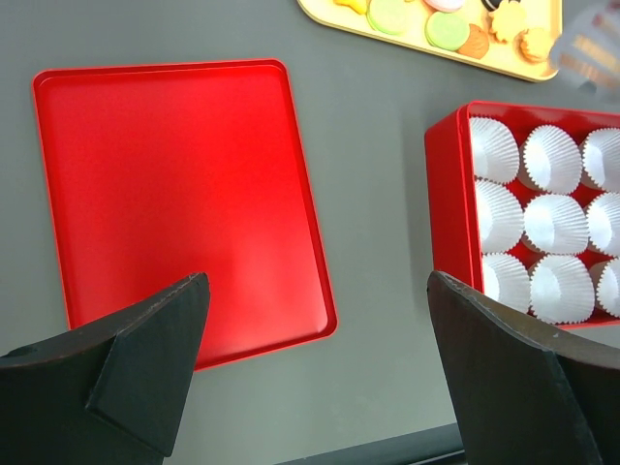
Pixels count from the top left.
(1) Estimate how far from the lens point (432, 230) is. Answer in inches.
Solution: 14.2
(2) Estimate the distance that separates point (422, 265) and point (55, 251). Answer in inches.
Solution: 12.0
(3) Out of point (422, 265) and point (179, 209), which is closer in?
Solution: point (179, 209)
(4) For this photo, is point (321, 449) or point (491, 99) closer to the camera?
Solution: point (321, 449)
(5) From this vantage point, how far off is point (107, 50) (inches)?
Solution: 12.0
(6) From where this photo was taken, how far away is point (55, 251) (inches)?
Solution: 11.0
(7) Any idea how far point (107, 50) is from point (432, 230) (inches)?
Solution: 12.7
